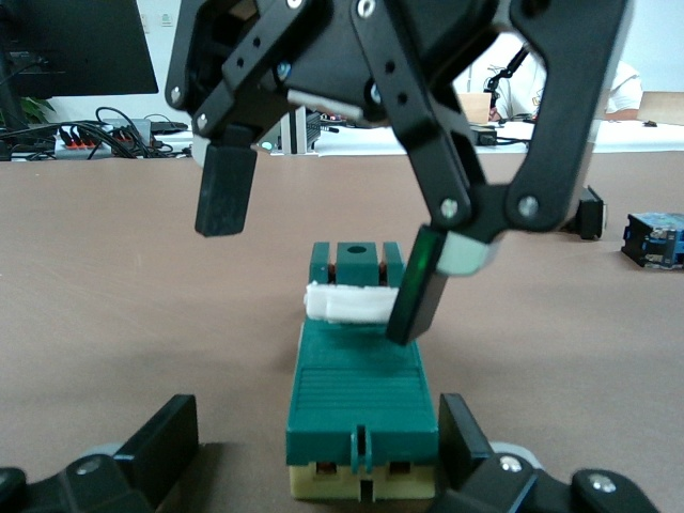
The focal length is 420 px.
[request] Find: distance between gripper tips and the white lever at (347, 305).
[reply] Approx. 2.0 in.
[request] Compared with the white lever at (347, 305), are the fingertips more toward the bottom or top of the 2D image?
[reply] Bottom.
